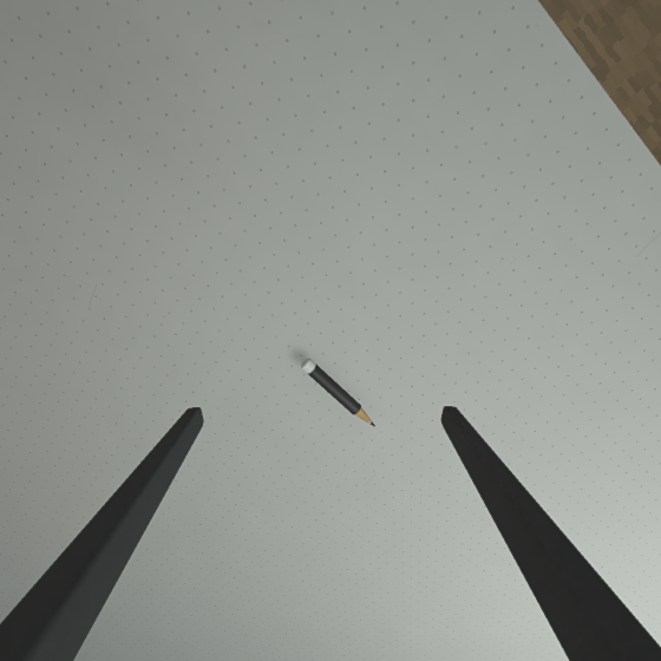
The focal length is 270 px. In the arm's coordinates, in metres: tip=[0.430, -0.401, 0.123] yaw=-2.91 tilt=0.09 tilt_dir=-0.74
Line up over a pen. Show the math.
Pen: pixel (334, 390)
Spot straight below the gripper: (331, 320)
Offset right in the image ≈ 0.003 m
Offset up in the image ≈ -0.056 m
Image right, in the arm's axes = (cos(yaw), sin(yaw)) = (cos(-2.91), sin(-2.91)) = (-0.973, -0.230)
Image up, in the arm's axes = (-sin(yaw), cos(yaw)) = (0.230, -0.973)
Move = offset right · image right + offset up · image up = 0.003 · (-0.973, -0.230) + (-0.056) · (0.230, -0.973) = (-0.016, 0.054) m
New position = tip + move = (0.430, -0.401) + (-0.016, 0.054) = (0.414, -0.347) m
Length of the move = √((-0.016)² + 0.054²) = 0.056 m
Already lined up (within 0.02 m)? 0.056 ≥ 0.02, so no
